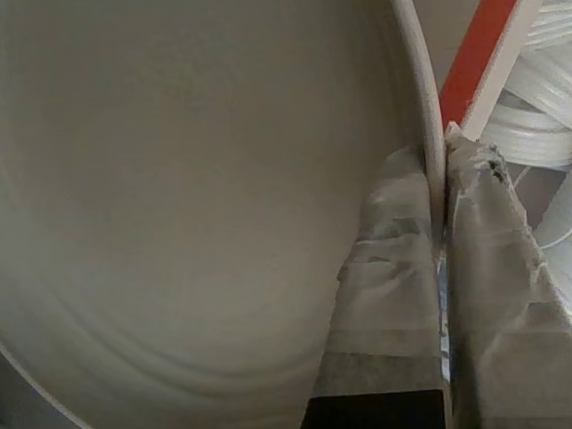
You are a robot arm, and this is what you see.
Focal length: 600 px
I'd like the distance from the camera to the surface at (x=46, y=218).
Answer: Roughly 212 millimeters
What's the camera's distance to the surface at (x=14, y=278)?
Answer: Roughly 212 millimeters
Could you tell me how far apart the surface at (x=244, y=349) and the surface at (x=14, y=278) really are?
Answer: Roughly 80 millimeters
Depth of the surface at (x=287, y=338) from the viewer?
Answer: Roughly 183 millimeters
The surface at (x=46, y=218) to the surface at (x=560, y=129), how far?
Answer: Roughly 275 millimeters
Please report the distance between the lens and the surface at (x=168, y=186).
Answer: Roughly 197 millimeters
